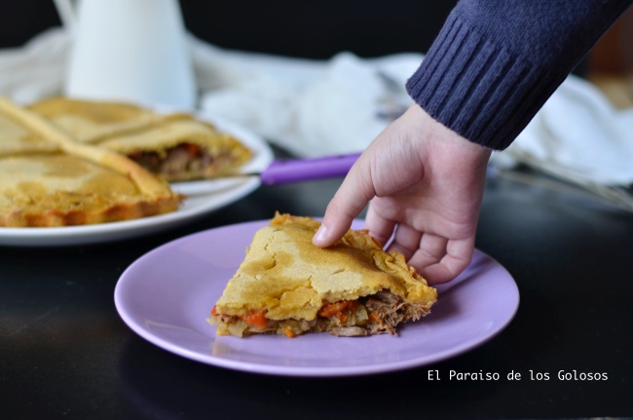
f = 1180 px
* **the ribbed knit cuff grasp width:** 6.3 centimeters.
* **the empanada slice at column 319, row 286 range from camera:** 59.3 centimeters.
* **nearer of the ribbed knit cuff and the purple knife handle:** The ribbed knit cuff.
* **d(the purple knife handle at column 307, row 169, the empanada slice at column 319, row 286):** 19.4 centimeters.
